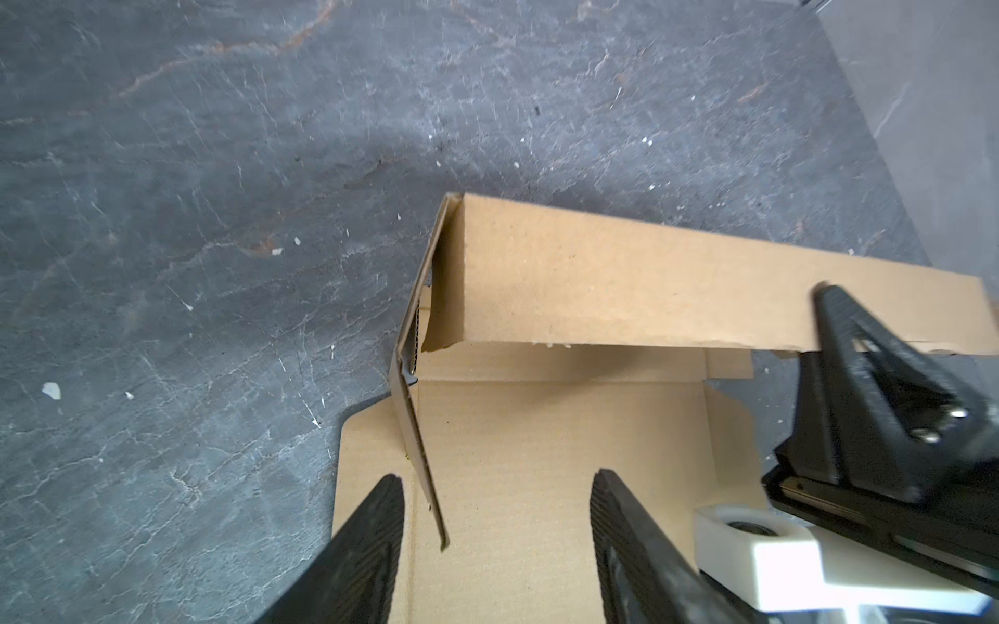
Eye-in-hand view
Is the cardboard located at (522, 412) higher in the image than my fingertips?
Yes.

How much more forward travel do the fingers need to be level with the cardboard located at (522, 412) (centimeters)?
Roughly 14.1cm.

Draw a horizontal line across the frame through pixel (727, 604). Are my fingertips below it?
No.

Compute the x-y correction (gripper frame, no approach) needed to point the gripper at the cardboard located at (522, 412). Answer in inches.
0.7in to the right, 4.2in down.

